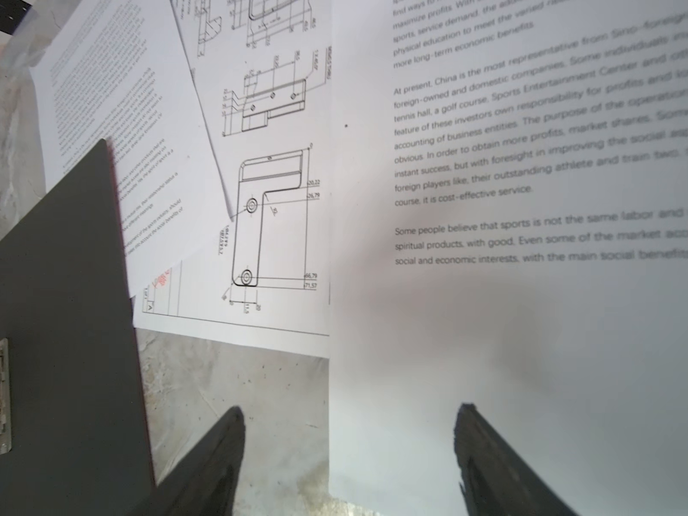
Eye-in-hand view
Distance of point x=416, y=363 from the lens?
125 mm
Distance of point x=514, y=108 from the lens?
116 mm
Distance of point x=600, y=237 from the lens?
101 mm
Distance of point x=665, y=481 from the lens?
89 mm
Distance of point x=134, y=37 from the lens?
244 mm
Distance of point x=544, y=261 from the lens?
108 mm
